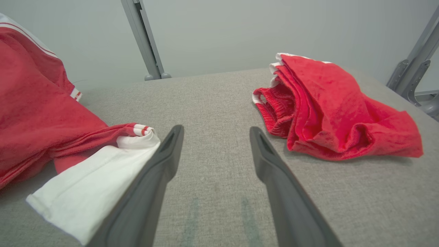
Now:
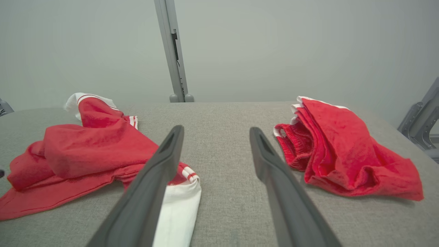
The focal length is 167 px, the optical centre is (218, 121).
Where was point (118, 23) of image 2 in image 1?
out of view
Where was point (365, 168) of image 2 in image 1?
[357, 127]
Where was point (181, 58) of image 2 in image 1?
[150, 32]
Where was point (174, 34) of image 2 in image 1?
[137, 4]
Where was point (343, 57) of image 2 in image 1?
[327, 16]
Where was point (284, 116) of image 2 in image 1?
[264, 82]
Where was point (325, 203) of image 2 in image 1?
[312, 170]
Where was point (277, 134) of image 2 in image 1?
[257, 101]
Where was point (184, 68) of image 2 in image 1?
[155, 44]
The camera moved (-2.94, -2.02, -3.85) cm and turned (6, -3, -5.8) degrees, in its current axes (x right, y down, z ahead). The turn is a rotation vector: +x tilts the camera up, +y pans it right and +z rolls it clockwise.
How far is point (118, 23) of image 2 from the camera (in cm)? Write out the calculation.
Match in image 1: out of view, so can't triangulate
Depth: about 59.1 cm
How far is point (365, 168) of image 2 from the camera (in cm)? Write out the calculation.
Match in image 1: (357, 127)
Lens distortion: too large to triangulate
Depth: about 20.3 cm
